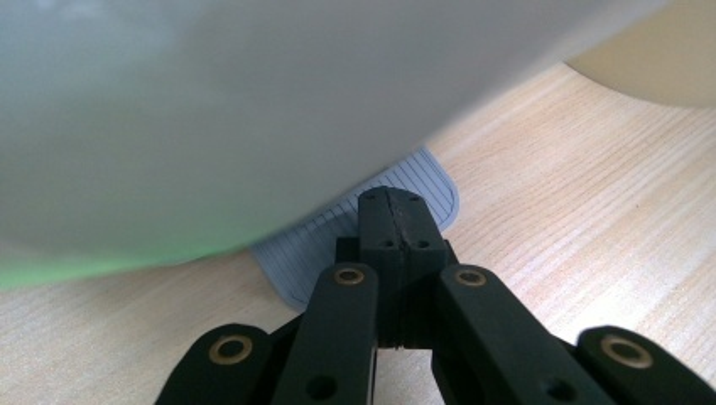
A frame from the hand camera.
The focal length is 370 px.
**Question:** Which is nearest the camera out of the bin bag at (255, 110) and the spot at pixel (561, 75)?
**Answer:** bin bag at (255, 110)

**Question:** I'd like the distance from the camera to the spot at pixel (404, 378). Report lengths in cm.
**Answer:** 10.7

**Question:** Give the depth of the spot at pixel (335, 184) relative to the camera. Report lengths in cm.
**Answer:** 13.5

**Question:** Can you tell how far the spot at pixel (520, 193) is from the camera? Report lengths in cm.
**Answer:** 13.9

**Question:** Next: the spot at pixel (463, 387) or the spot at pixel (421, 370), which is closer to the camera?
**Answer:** spot at pixel (463, 387)

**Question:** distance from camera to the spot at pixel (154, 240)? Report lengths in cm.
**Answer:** 12.1

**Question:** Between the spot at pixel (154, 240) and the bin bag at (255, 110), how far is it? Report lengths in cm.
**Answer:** 5.5

